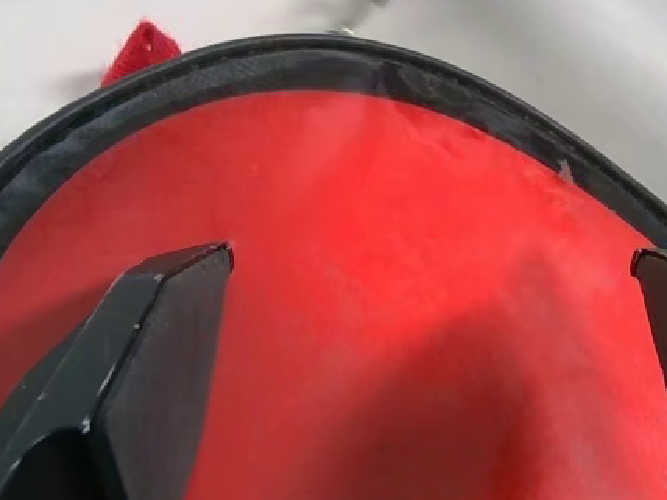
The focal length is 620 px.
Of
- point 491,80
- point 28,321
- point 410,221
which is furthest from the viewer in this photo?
point 491,80

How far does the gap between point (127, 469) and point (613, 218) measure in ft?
0.425

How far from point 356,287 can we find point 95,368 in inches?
2.52

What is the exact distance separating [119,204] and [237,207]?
0.022 meters

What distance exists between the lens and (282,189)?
0.129 meters

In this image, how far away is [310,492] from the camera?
10.0cm

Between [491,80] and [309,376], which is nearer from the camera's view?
[309,376]

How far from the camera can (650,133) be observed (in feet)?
0.676

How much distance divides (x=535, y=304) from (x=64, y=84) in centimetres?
11.9

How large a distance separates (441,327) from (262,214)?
0.042m

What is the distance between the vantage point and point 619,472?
0.357ft

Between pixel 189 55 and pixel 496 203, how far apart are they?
3.03 inches

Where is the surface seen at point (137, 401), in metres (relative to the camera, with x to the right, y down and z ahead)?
(-0.020, 0.016, 0.067)

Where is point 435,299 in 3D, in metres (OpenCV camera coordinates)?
(0.021, 0.010, 0.125)

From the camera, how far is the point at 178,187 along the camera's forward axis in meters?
0.121

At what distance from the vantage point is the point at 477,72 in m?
0.195

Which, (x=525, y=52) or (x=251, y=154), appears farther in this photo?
(x=525, y=52)

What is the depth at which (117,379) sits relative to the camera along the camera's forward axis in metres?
0.064

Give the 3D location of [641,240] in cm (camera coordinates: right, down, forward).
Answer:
(7.8, -0.2, 14.9)

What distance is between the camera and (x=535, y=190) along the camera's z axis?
14.8 cm

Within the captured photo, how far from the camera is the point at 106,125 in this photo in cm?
12.0

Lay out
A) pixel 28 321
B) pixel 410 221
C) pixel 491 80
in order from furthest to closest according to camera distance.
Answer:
pixel 491 80 > pixel 410 221 > pixel 28 321

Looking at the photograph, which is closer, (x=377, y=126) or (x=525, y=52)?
(x=377, y=126)
